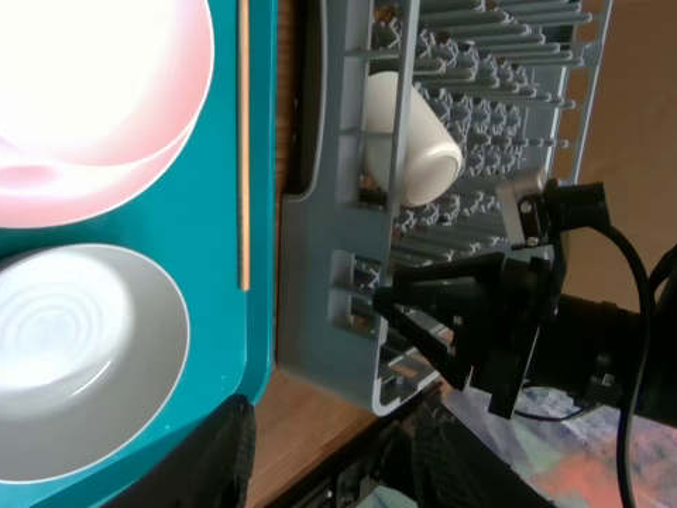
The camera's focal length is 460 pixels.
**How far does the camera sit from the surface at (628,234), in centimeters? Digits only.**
82.2

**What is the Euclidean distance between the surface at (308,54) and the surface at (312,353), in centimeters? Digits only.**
23.7

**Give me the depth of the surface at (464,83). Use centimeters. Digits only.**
49.2

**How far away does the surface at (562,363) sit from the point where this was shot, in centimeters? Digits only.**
25.5

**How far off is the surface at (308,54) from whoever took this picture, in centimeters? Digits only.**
33.6

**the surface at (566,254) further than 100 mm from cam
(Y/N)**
Y

